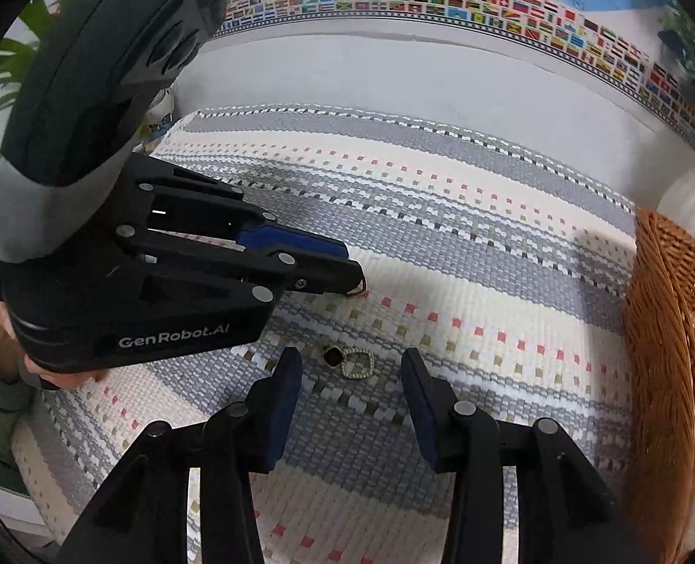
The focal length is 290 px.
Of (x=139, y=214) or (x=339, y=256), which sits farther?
(x=339, y=256)

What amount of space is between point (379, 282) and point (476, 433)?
0.10 m

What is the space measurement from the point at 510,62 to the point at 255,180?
263 millimetres

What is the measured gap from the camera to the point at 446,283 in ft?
0.50

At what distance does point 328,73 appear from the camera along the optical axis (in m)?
0.26

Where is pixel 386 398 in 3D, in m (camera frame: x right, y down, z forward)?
(0.017, 0.051, 0.118)

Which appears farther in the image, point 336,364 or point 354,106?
point 354,106

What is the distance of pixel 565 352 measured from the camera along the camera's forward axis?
12.1cm

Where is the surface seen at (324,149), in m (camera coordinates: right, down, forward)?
(-0.021, -0.119, 0.238)

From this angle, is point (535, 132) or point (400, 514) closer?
point (400, 514)

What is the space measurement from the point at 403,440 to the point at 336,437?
2.9 cm

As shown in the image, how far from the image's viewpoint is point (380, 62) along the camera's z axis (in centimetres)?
23.0

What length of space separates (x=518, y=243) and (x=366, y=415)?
0.484ft

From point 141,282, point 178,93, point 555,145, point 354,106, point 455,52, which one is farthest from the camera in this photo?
point 178,93

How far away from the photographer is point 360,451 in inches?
4.13

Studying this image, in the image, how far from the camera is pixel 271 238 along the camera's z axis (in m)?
0.13

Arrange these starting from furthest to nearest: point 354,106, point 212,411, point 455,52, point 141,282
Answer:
point 354,106
point 455,52
point 212,411
point 141,282

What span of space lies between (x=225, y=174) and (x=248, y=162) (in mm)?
25

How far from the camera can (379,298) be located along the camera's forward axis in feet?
0.49

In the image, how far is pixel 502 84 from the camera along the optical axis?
195 millimetres

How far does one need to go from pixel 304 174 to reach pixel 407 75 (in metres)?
0.16

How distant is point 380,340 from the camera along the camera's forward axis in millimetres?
136

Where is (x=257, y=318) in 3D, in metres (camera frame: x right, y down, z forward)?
(-0.028, 0.011, 0.084)
